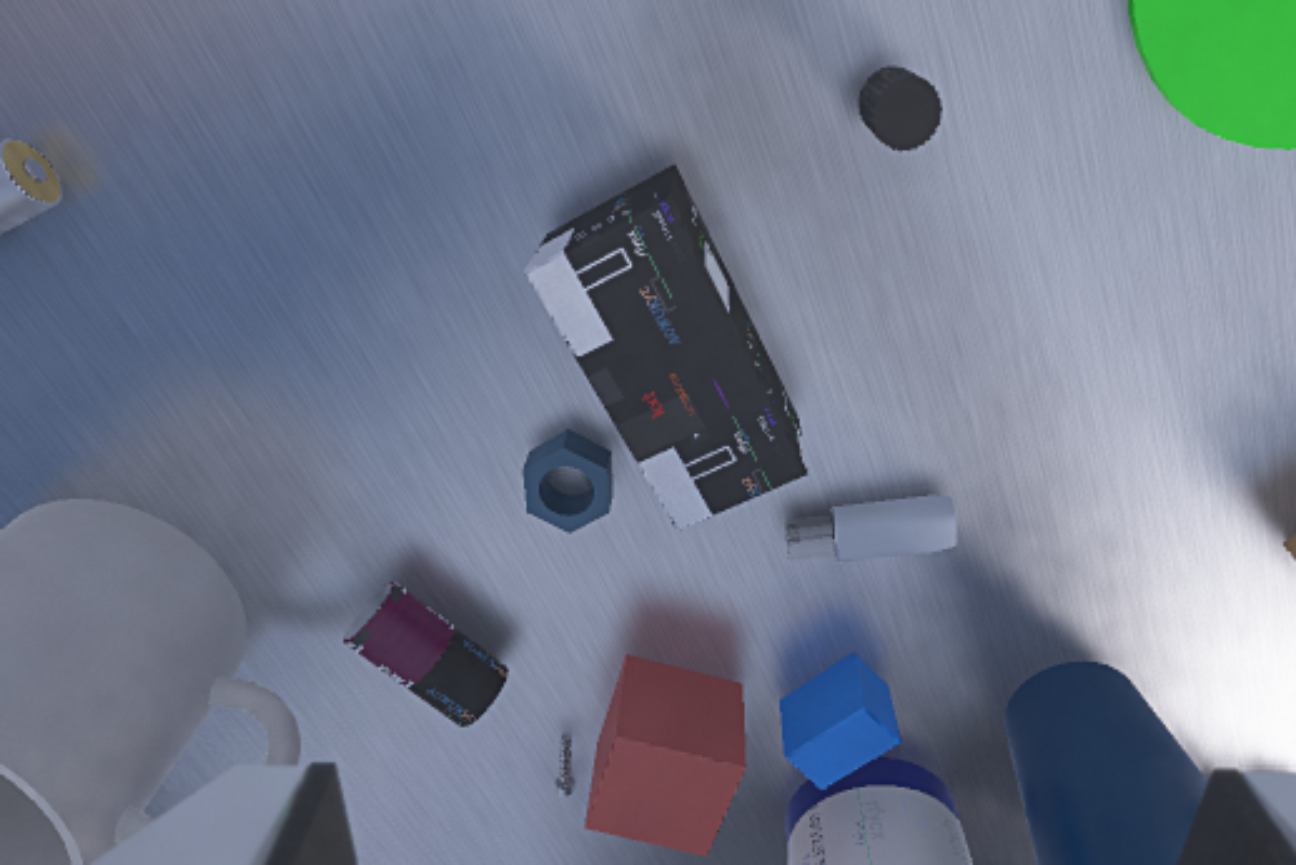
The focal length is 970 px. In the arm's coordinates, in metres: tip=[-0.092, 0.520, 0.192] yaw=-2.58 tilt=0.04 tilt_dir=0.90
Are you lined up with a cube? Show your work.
Cube: at (668, 755)
Going straight down, the gripper lands at: (733, 259)
Error right in the image ≈ -0.015 m
Error up in the image ≈ -0.146 m
Image right, in the arm's axes = (cos(yaw), sin(yaw)) = (cos(-2.58), sin(-2.58)) = (-0.846, -0.533)
Image up, in the arm's axes = (-sin(yaw), cos(yaw)) = (0.533, -0.846)
Move = error right × image right + error up × image up = -0.015 × (-0.846, -0.533) + (-0.146) × (0.533, -0.846) = (-0.065, 0.132) m
Target = tip + move = (-0.092, 0.520) + (-0.065, 0.132) = (-0.157, 0.652) m
Length of the move = √((-0.065)² + 0.132²) = 0.147 m
Lined up (within 0.02 m)? 0.147 ≥ 0.02, so no
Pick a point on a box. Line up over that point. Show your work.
Box: at (670, 349)
Going straight down, the gripper lands at: (733, 259)
Error right in the image ≈ -0.016 m
Error up in the image ≈ -0.012 m
Image right, in the arm's axes = (cos(yaw), sin(yaw)) = (cos(-2.58), sin(-2.58)) = (-0.846, -0.533)
Image up, in the arm's axes = (-sin(yaw), cos(yaw)) = (0.533, -0.846)
Move = error right × image right + error up × image up = -0.016 × (-0.846, -0.533) + (-0.012) × (0.533, -0.846) = (0.007, 0.019) m
Target = tip + move = (-0.092, 0.520) + (0.007, 0.019) = (-0.085, 0.539) m
Length of the move = √(0.007² + 0.019²) = 0.02025 m
Lined up before moving (within 0.02 m)? 0.02025 ≥ 0.02, so no
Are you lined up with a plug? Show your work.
Plug: at (873, 530)
Going straight down, the gripper lands at: (733, 259)
Error right in the image ≈ 0.046 m
Error up in the image ≈ -0.079 m
Image right, in the arm's axes = (cos(yaw), sin(yaw)) = (cos(-2.58), sin(-2.58)) = (-0.846, -0.533)
Image up, in the arm's axes = (-sin(yaw), cos(yaw)) = (0.533, -0.846)
Move = error right × image right + error up × image up = 0.046 × (-0.846, -0.533) + (-0.079) × (0.533, -0.846) = (-0.081, 0.042) m
Target = tip + move = (-0.092, 0.520) + (-0.081, 0.042) = (-0.173, 0.562) m
Length of the move = √((-0.081)² + 0.042²) = 0.091 m
Lined up (within 0.02 m)? 0.091 ≥ 0.02, so no
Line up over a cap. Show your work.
Cap: at (901, 109)
Going straight down, the gripper lands at: (733, 259)
Error right in the image ≈ 0.037 m
Error up in the image ≈ 0.043 m
Image right, in the arm's axes = (cos(yaw), sin(yaw)) = (cos(-2.58), sin(-2.58)) = (-0.846, -0.533)
Image up, in the arm's axes = (-sin(yaw), cos(yaw)) = (0.533, -0.846)
Move = error right × image right + error up × image up = 0.037 × (-0.846, -0.533) + 0.043 × (0.533, -0.846) = (-0.008, -0.056) m
Target = tip + move = (-0.092, 0.520) + (-0.008, -0.056) = (-0.100, 0.464) m
Length of the move = √((-0.008)² + (-0.056)²) = 0.057 m
Lined up before moving (within 0.02 m)? 0.057 ≥ 0.02, so no
